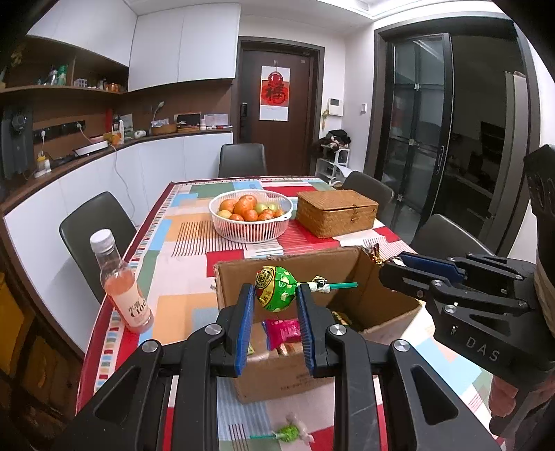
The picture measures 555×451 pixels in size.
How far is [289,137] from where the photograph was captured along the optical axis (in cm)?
232.6

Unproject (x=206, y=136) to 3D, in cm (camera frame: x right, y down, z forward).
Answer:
(-61.0, -89.0, 169.4)

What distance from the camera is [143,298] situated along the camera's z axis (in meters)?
0.313

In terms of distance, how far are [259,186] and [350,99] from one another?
1.774 metres

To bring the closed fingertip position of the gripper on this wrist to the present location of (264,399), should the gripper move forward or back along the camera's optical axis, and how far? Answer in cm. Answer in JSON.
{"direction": "forward", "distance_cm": 9.8}

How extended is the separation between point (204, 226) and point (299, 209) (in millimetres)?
314

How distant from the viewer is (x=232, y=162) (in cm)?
160.9

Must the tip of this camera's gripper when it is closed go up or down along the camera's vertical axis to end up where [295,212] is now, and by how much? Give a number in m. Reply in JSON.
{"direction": "up", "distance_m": 0.121}

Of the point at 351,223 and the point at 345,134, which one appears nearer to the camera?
the point at 351,223

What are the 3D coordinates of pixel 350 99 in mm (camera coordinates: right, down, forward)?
(826, -1501, 1884)

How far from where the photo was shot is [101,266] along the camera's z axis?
0.784ft

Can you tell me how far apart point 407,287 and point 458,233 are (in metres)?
0.689

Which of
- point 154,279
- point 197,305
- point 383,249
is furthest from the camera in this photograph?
point 383,249

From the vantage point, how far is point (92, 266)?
0.538 m

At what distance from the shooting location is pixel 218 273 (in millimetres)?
263

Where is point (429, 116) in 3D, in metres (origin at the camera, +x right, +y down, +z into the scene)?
(1.158, -0.897, 1.089)

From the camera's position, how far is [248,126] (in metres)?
2.146

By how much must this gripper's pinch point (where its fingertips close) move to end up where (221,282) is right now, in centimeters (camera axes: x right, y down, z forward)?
(-7.2, 2.9, 14.9)

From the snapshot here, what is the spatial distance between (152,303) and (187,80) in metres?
1.847

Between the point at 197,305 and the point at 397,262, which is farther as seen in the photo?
the point at 197,305

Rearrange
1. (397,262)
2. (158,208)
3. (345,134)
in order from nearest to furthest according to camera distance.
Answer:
(397,262), (158,208), (345,134)

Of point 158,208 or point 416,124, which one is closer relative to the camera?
point 158,208

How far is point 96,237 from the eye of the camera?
226 millimetres

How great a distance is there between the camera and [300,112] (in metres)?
2.185

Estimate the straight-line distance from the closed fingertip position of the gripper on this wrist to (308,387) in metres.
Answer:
0.210

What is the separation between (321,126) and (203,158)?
135.0 centimetres

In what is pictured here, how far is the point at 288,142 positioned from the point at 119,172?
1848mm
